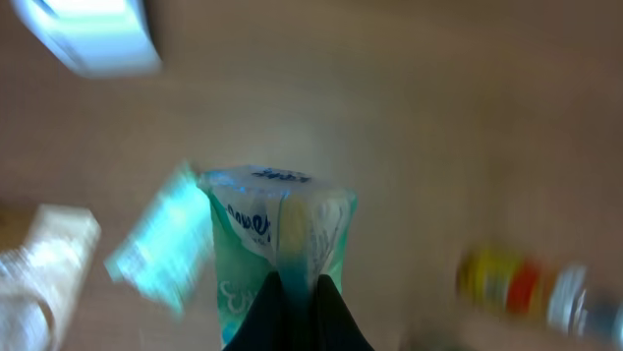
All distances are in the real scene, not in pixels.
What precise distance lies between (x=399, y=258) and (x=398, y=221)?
4.0 centimetres

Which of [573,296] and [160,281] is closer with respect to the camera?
[160,281]

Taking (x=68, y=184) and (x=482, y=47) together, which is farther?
(x=482, y=47)

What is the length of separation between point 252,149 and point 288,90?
78mm

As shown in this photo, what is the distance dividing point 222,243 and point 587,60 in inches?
20.38

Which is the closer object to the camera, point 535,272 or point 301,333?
point 301,333

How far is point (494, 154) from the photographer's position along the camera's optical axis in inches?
14.98

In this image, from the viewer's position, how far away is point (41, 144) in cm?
31.8

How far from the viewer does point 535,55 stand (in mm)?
400

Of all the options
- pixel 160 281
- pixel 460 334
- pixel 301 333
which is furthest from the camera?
pixel 460 334

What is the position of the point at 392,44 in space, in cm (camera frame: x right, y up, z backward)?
(9.6, 15.5, -37.7)

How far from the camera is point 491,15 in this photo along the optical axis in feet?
1.303

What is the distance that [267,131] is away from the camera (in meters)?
0.349

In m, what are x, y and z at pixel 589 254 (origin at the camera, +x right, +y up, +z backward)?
(0.334, -0.095, -0.383)

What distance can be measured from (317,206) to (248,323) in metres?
0.035

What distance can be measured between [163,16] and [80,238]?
0.248 m

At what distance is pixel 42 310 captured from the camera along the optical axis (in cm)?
29.0

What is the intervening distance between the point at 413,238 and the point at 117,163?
32.6 cm

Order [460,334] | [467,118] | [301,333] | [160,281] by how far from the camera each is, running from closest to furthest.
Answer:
[301,333] < [160,281] < [460,334] < [467,118]

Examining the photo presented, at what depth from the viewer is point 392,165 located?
36.3 centimetres

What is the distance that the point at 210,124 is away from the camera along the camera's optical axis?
341 millimetres

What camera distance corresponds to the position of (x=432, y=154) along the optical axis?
0.370 metres

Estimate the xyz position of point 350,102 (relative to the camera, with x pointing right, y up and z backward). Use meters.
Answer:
(0.044, 0.083, -0.363)
